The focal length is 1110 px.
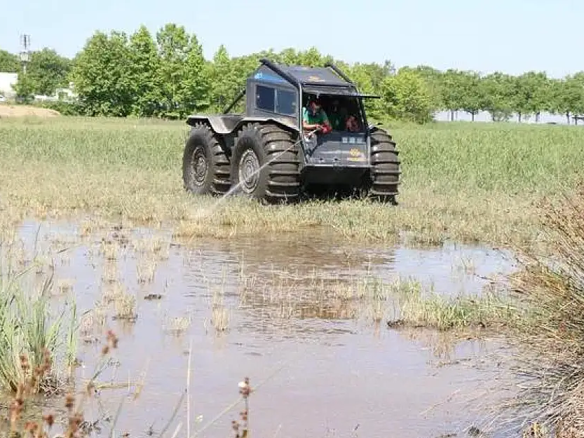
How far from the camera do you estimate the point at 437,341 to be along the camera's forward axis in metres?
8.03

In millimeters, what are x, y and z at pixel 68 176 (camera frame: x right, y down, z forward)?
(-4473, -856, 22457)

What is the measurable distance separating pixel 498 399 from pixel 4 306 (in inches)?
107

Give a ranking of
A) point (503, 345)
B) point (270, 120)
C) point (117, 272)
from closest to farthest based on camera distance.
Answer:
point (503, 345)
point (117, 272)
point (270, 120)

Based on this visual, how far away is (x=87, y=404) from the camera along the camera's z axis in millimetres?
6146

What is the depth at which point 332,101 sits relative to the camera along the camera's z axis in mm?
17520

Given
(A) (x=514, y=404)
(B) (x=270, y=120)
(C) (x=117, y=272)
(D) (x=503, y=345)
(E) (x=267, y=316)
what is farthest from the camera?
(B) (x=270, y=120)

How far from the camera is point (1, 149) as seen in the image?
31.4m

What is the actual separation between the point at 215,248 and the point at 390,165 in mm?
5021

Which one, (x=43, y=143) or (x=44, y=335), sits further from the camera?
(x=43, y=143)

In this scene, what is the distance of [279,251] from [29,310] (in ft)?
22.1

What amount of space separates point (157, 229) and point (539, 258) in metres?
9.03

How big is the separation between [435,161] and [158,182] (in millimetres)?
7860

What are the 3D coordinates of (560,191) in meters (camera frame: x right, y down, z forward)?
(1.54, -0.16, 6.35)

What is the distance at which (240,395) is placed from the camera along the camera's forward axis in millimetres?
6470

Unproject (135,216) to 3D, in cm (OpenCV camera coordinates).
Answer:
(-217, -4, 1555)

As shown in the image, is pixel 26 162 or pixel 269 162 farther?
pixel 26 162

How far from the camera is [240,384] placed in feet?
11.2

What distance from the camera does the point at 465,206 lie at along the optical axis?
56.0 ft

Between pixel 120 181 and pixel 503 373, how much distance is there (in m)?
15.6

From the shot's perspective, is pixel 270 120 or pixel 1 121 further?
pixel 1 121

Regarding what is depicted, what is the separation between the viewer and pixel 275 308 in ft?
30.0

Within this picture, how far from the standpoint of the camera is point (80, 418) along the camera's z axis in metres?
2.64
